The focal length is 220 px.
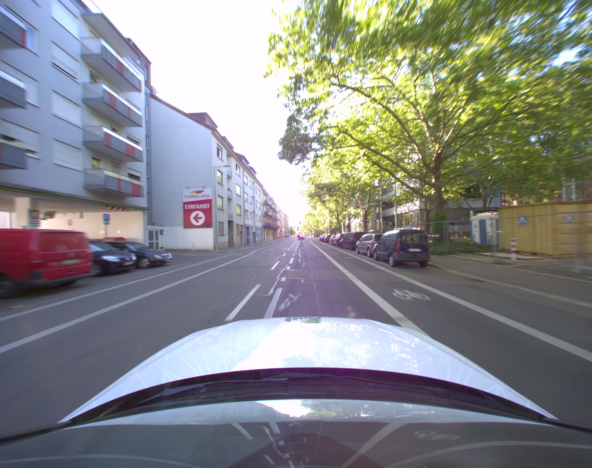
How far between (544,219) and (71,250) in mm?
19109

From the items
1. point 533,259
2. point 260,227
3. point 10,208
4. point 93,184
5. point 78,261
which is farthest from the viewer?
point 260,227

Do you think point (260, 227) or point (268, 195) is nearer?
point (260, 227)

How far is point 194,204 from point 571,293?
981 inches

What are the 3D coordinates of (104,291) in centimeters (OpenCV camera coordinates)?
(-590, 173, 667)

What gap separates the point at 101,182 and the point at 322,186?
68.2 ft

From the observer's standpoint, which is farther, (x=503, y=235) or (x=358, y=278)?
(x=503, y=235)

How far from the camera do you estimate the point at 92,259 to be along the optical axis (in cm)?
786

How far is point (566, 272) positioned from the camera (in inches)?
290

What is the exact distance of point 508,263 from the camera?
9.52 meters

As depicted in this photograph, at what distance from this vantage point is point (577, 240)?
998cm

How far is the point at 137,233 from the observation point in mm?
19747

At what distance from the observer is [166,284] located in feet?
23.9

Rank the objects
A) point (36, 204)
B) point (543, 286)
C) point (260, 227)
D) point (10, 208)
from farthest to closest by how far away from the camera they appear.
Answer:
point (260, 227) → point (10, 208) → point (36, 204) → point (543, 286)

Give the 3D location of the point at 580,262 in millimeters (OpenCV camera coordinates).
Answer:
(10980, 1160, 8676)

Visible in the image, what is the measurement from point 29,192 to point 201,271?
34.7ft

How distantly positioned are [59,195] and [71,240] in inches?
342

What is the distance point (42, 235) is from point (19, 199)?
10395 millimetres

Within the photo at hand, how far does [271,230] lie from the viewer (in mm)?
66171

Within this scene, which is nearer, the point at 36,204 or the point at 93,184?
the point at 36,204

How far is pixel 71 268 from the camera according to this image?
7.02 metres

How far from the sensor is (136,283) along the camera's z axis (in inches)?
304

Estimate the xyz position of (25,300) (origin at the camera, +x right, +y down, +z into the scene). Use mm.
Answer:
(-7233, 1764, 5840)
